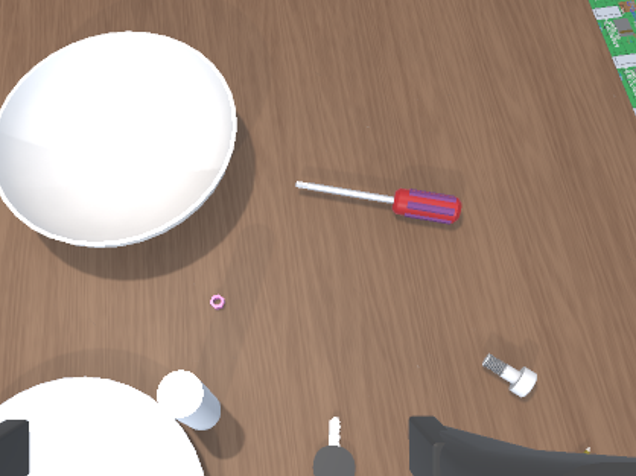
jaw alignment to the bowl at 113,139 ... Left by 12.2 centimetres; up by 15.8 centimetres
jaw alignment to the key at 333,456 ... Right by 5.6 centimetres; down by 8.1 centimetres
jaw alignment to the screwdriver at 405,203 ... Right by 11.5 centimetres; up by 9.6 centimetres
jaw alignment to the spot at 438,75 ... Right by 15.9 centimetres; up by 21.3 centimetres
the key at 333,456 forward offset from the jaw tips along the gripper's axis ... 23.6 centimetres
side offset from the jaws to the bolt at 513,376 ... Right by 17.7 centimetres
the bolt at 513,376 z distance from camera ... 38.7 centimetres
